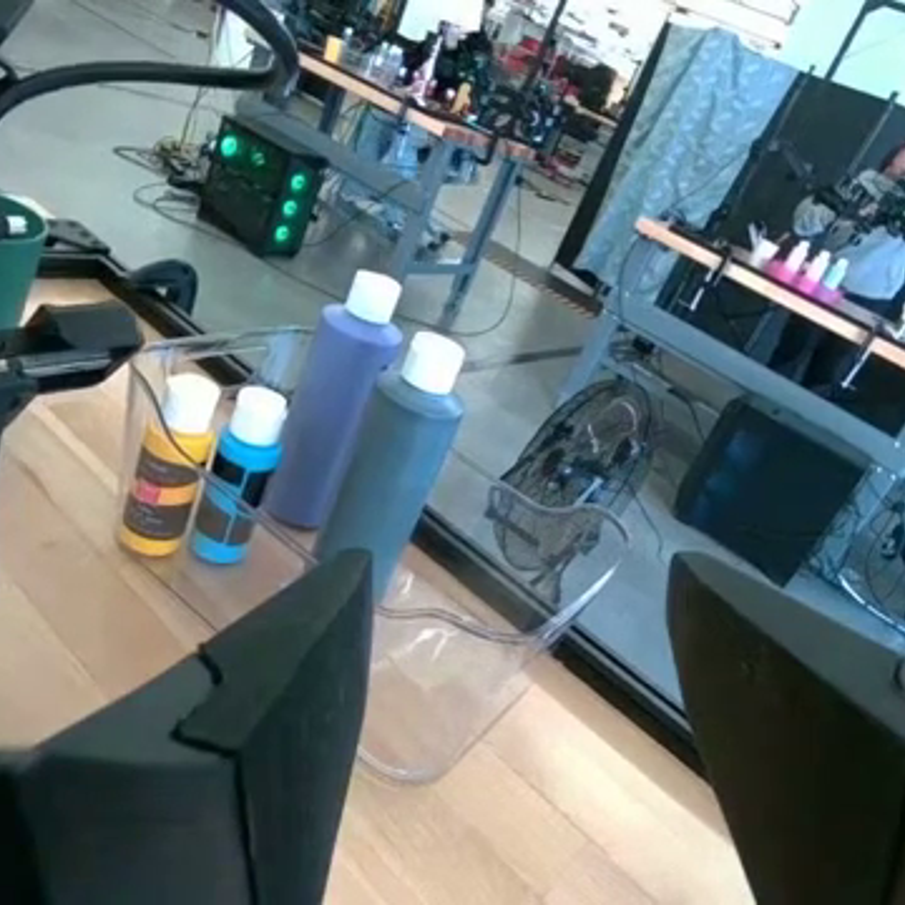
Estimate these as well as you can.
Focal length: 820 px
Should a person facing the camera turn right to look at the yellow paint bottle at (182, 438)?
Yes
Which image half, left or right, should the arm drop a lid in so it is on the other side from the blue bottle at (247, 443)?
Right
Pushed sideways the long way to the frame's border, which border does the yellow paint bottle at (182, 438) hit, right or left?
Right
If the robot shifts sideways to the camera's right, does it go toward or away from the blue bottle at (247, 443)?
Away from
